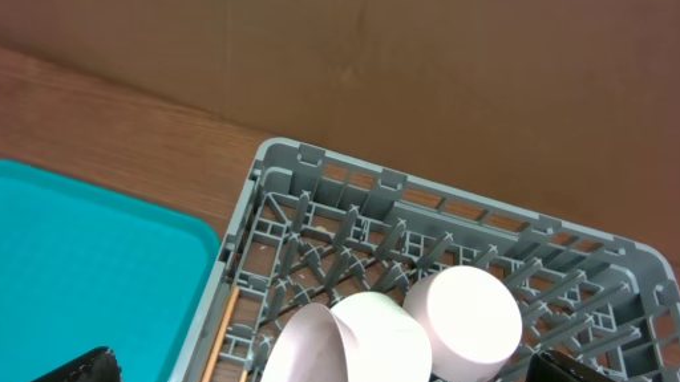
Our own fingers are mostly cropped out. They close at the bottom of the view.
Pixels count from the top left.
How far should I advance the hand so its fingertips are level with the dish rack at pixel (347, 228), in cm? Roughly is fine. 36 cm
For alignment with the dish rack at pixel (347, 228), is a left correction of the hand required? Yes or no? no
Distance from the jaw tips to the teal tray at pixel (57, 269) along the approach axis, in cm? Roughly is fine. 30 cm
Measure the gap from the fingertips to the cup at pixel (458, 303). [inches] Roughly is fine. 13 in
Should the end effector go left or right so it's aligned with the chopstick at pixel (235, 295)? left
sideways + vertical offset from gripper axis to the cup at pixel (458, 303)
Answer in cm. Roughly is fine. right: 13 cm / down: 17 cm
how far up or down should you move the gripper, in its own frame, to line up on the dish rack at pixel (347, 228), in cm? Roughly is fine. down: 15 cm
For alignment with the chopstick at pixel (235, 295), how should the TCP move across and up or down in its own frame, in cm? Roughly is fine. left: 9 cm / down: 19 cm
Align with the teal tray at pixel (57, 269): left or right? left
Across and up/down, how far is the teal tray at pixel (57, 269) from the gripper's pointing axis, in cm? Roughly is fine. left: 28 cm / down: 16 cm
